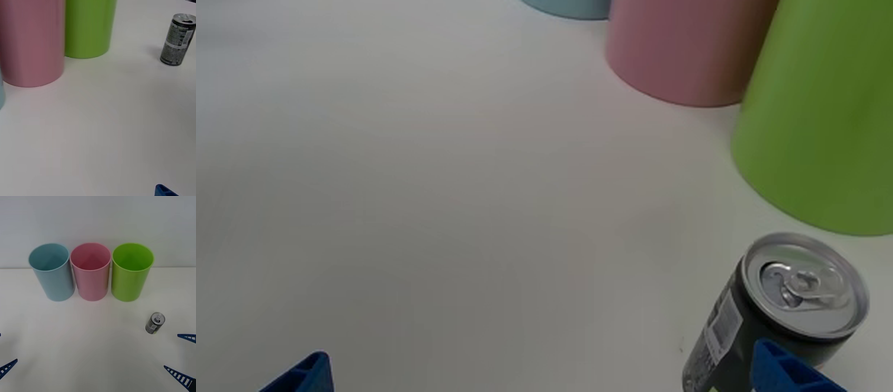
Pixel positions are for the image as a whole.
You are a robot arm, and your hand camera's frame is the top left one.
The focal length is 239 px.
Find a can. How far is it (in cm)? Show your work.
Position in the image: (178, 38)
Edge pixels: (167, 35), (190, 43)
Size in pixels = √((190 - 167)² + (43 - 35)²) = 24 px
Physical size ≈ 5.1 cm
Depth = focal length · physical size / size in pixels = 239 · 5.1 / 24 = 50.8 cm
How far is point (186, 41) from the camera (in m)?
0.502
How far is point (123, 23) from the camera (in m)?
0.698
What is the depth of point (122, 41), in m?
0.621
